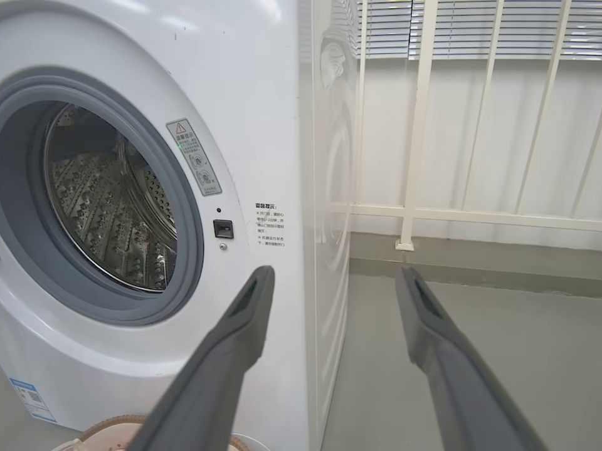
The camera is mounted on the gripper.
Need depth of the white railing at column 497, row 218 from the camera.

117.7 cm.

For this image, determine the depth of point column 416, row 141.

115.2 cm.

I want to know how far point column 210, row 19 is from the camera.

28.3 cm.

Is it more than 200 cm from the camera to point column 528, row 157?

No.

